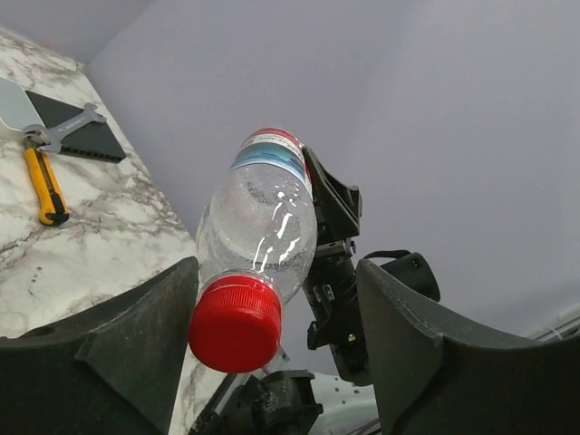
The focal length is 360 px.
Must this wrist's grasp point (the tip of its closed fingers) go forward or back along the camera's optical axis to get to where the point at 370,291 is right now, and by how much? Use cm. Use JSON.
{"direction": "back", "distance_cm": 2.9}

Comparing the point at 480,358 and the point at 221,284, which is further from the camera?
the point at 221,284

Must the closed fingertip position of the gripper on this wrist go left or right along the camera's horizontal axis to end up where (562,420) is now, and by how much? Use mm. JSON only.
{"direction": "right", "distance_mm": 38}

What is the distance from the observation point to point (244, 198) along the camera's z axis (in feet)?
0.547

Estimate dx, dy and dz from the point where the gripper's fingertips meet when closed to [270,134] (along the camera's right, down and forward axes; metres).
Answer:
(-0.010, -0.082, 0.109)

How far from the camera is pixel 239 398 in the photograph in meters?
0.538

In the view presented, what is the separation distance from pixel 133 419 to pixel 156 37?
0.878 m

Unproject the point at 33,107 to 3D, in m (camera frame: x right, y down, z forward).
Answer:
(-0.396, -0.175, 0.536)

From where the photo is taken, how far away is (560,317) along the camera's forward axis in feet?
2.257

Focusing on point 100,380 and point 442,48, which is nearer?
point 100,380

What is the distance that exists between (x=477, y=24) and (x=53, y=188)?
77.0 cm

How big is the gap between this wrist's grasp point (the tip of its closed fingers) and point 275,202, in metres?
0.034

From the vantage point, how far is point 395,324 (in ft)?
0.298

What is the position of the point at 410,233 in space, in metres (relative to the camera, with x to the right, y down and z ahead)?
(0.243, 0.024, 0.730)

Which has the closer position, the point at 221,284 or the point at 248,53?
the point at 221,284

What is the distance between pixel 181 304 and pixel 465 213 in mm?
698

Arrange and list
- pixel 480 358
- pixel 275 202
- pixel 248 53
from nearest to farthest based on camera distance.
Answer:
pixel 480 358 → pixel 275 202 → pixel 248 53

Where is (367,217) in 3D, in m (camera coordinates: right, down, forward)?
(0.155, -0.010, 0.742)

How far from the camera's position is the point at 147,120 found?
81.1cm

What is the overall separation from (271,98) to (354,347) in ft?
1.839

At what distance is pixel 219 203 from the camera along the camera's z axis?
6.59 inches

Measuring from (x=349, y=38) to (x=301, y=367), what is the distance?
0.720 meters

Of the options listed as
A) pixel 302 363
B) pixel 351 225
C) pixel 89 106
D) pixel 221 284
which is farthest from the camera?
pixel 302 363

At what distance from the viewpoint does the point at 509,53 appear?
654mm

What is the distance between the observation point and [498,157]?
68.0 cm

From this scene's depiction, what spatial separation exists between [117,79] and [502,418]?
0.949 meters

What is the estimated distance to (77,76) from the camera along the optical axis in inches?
29.32
